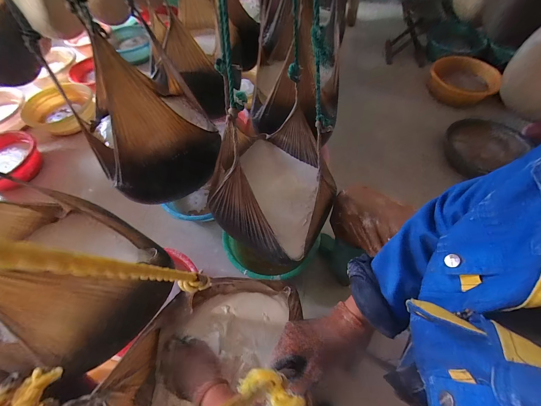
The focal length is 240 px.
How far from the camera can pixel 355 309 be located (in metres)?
0.326

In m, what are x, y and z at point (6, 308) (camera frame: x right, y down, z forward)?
(-0.373, 0.149, 0.333)

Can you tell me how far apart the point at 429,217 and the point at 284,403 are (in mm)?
287

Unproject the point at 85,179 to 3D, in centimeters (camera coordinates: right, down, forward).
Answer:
(-110.3, -14.1, 140.0)

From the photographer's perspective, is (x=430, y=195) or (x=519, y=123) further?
(x=430, y=195)

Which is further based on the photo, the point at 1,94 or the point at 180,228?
the point at 1,94

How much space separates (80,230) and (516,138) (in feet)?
6.830

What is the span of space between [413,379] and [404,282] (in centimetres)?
16.3

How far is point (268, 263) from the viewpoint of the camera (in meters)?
0.905

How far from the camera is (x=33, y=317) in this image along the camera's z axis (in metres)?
0.361

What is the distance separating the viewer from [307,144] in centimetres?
64.9

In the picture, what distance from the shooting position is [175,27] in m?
0.726

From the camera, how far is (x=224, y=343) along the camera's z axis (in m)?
0.474

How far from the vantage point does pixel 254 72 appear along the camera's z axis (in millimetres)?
1409

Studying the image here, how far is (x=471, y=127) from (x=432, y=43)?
126.7cm

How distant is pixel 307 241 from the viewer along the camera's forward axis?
1.918ft

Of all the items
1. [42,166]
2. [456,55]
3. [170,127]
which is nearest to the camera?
[170,127]

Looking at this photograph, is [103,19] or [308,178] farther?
[103,19]

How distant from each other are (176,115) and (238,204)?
28.8cm

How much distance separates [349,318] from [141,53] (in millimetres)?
2436

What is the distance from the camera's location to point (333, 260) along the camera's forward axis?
0.961 metres

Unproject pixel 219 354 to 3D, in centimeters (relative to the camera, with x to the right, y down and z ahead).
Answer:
(-9.4, 28.0, 43.6)

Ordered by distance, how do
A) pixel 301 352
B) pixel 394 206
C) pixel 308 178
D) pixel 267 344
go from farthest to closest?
pixel 308 178, pixel 394 206, pixel 267 344, pixel 301 352
